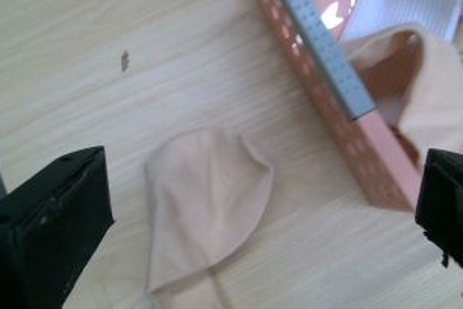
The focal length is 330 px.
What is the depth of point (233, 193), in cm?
22.7
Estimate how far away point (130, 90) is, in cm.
23.9
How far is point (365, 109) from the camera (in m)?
0.150
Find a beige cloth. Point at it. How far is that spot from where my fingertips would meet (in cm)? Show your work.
Where the fingertips would meet: pixel (260, 164), depth: about 11.4 cm
Beige cloth: pixel (209, 171), depth: about 22.9 cm
Ahead = object depth - fingertip depth = 22.9 - 11.4 = 11.5 cm
Right of the fingertips: about -2.6 cm
Down from the fingertips: about 1.3 cm
Distance = sqrt(ahead^2 + right^2 + down^2) = sqrt(11.5^2 + (-2.6)^2 + 1.3^2) = 11.9 cm
